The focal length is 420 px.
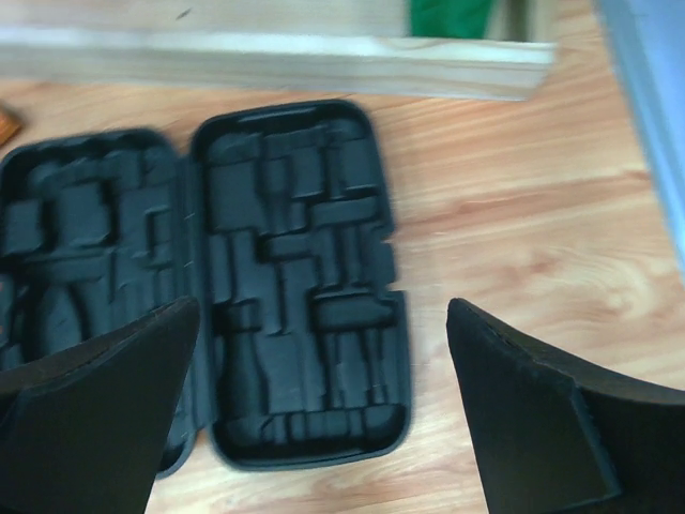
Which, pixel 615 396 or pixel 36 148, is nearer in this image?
pixel 615 396

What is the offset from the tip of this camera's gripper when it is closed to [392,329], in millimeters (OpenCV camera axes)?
(44, 34, 146)

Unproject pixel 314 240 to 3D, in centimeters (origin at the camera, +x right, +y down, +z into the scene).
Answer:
(-1.8, -1.0, 30.2)

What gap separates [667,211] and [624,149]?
0.06m

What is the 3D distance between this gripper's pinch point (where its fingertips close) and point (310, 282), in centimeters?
14.7

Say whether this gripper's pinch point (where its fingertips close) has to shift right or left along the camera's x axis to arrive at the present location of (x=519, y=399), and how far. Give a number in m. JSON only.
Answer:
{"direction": "right", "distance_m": 0.046}

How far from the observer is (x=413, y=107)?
1.099 ft

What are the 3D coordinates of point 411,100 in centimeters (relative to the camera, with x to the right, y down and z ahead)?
(5.8, -12.4, 33.6)

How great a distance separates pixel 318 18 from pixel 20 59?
0.24m

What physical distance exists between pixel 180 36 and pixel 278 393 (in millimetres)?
262

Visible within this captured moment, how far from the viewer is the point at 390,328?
0.968ft

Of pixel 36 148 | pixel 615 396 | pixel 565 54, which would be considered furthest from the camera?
pixel 565 54

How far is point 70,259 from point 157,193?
80 millimetres

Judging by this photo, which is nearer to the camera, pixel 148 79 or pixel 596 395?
pixel 596 395

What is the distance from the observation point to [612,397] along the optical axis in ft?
0.21

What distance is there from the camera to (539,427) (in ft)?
0.27

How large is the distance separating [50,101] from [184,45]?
5.85 inches

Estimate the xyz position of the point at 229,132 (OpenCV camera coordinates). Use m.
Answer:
(-0.085, -0.095, 0.323)

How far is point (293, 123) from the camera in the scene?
31.9 centimetres

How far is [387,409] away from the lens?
28.9 centimetres

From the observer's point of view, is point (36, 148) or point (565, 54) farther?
point (565, 54)

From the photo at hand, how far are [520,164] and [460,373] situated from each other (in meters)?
0.24

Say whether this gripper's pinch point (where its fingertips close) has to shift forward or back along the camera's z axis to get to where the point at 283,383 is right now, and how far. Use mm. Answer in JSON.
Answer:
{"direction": "forward", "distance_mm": 141}

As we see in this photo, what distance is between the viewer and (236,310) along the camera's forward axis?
300 millimetres

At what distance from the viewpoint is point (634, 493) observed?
0.06 meters

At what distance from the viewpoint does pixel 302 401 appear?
0.29 m

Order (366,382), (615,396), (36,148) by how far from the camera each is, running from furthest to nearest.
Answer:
1. (36,148)
2. (366,382)
3. (615,396)
